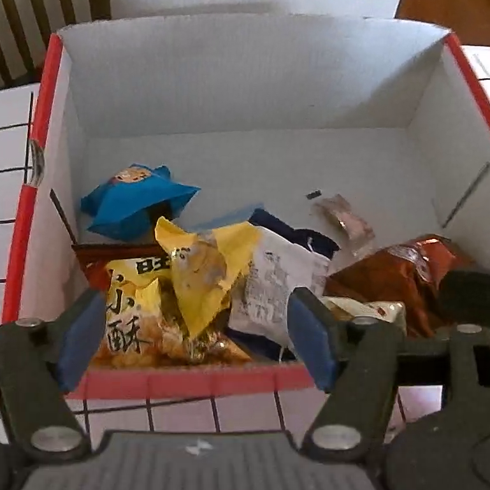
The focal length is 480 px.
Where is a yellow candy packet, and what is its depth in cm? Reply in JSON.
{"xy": [207, 261], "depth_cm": 22.7}
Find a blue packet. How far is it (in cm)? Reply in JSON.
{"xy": [118, 206], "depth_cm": 27.5}
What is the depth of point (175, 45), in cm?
30.6
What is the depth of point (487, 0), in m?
1.89
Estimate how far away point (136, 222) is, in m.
0.28
